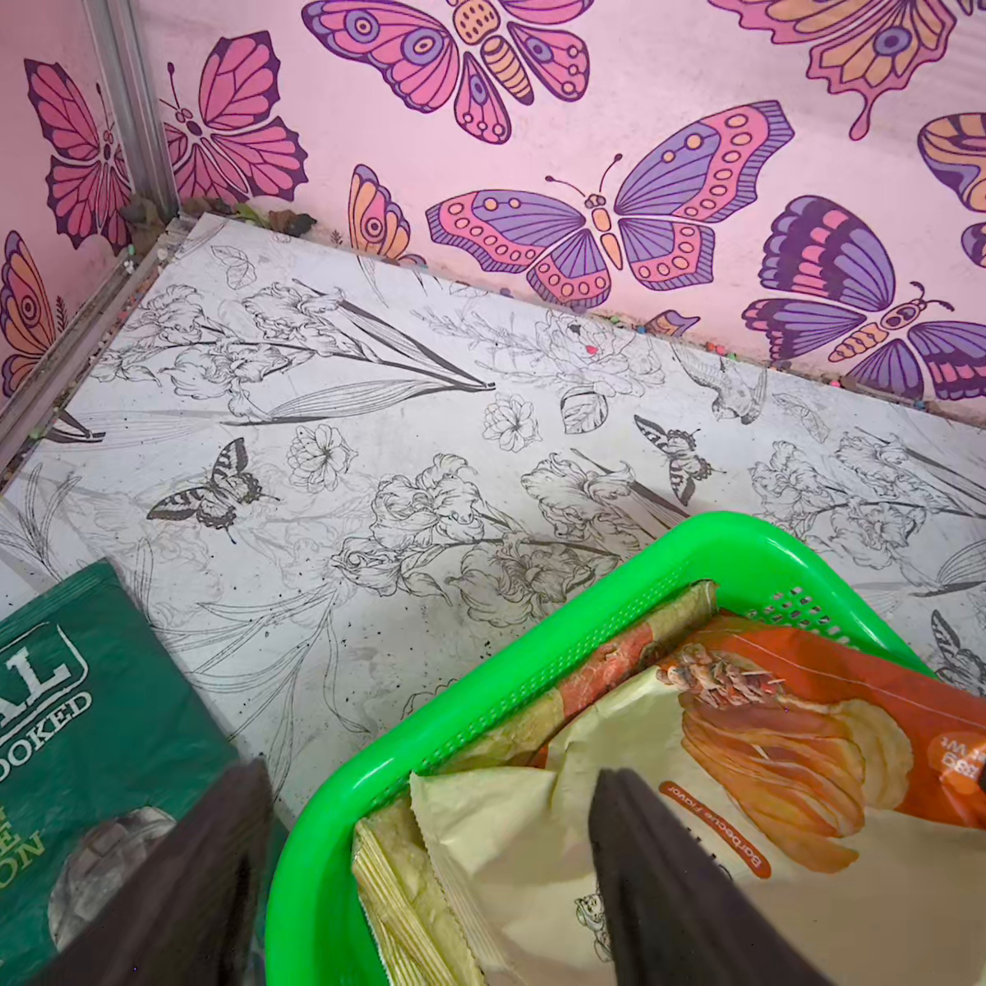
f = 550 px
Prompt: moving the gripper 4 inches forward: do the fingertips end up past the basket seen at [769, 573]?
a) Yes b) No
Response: b

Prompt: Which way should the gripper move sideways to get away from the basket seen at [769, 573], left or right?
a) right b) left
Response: b

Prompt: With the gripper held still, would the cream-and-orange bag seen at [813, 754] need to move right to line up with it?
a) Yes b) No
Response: b

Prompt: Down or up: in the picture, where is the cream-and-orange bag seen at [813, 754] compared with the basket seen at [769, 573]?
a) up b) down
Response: b

